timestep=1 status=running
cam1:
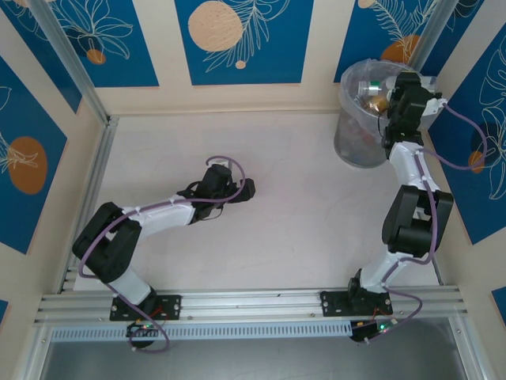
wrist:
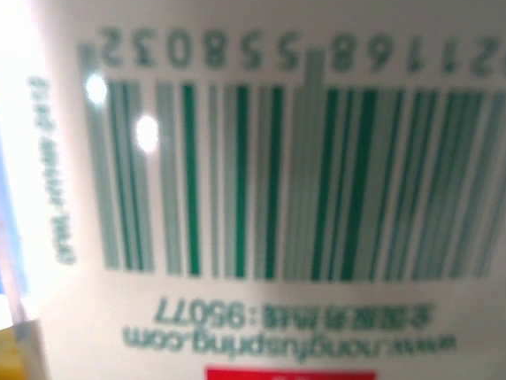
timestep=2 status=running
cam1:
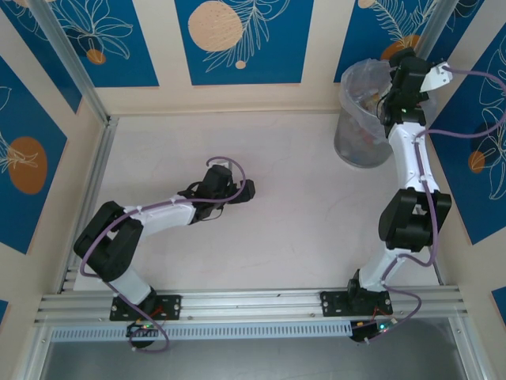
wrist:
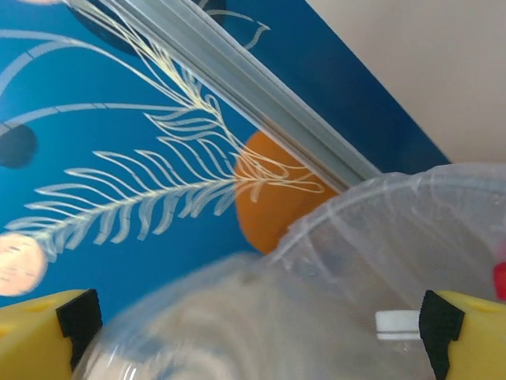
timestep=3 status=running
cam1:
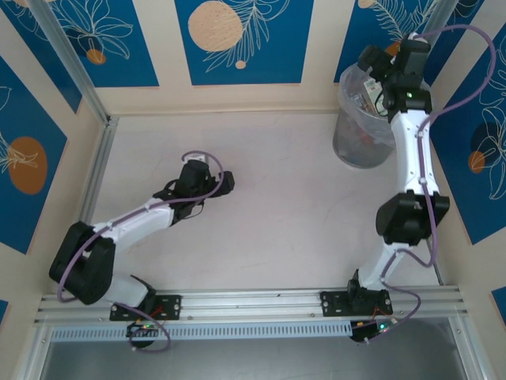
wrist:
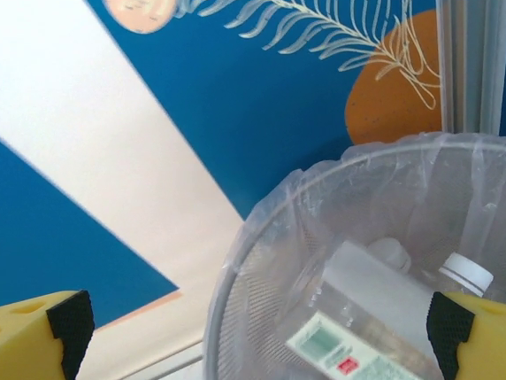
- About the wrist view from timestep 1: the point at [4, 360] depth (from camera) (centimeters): 6.0
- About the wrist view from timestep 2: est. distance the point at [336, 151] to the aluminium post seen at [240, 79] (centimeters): 12.6
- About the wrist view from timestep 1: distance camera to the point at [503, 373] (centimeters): 5.1
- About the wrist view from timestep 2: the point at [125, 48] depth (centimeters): 29.8
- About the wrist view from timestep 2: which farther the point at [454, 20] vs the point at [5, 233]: point at [5, 233]
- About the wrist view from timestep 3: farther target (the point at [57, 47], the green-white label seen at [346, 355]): point at [57, 47]
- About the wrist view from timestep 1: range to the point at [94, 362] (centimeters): 5.2
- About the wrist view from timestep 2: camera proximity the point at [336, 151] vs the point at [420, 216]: point at [420, 216]
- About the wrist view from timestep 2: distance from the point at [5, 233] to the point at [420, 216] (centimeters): 30.6
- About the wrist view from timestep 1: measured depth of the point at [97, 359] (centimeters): 5.2
